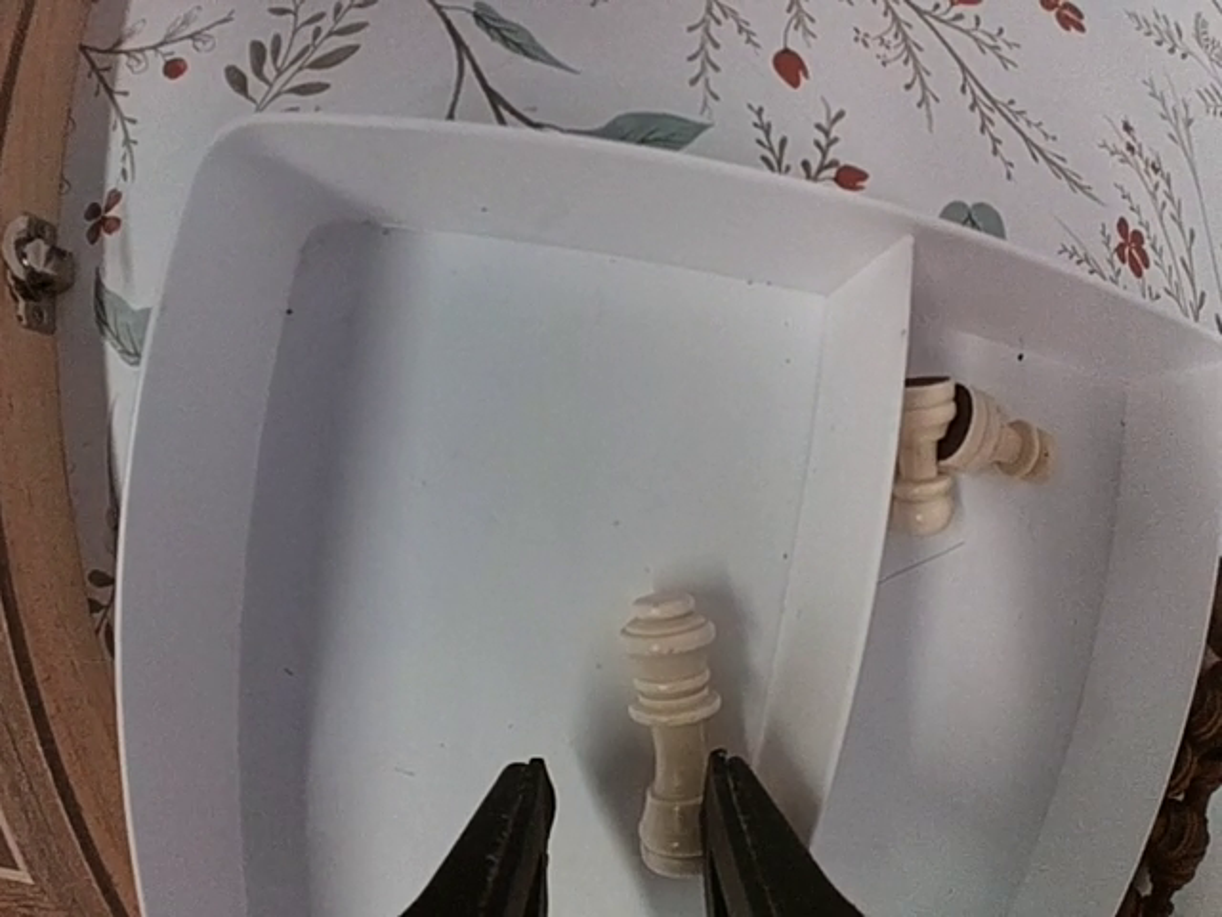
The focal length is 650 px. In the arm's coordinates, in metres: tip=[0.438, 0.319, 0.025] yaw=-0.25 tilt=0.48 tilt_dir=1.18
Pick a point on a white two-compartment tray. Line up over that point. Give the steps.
White two-compartment tray: at (485, 383)
Going straight down, the gripper lands at: (616, 749)
Gap right in the picture ≈ -0.021 m
Gap up in the picture ≈ 0.066 m
Picture right, in the arm's axes = (cos(yaw), sin(yaw)) = (cos(-0.25), sin(-0.25)) = (0.969, -0.247)
Picture up, in the arm's axes = (-sin(yaw), cos(yaw)) = (0.247, 0.969)
Move = gap right × picture right + gap up × picture up = -0.021 × (0.969, -0.247) + 0.066 × (0.247, 0.969) = (-0.004, 0.069) m
New position = tip + move = (0.438, 0.319) + (-0.004, 0.069) = (0.434, 0.388) m
Distance to move = √((-0.004)² + 0.069²) = 0.069 m
Lined up before the move (within 0.02 m)? 0.069 ≥ 0.02, so no
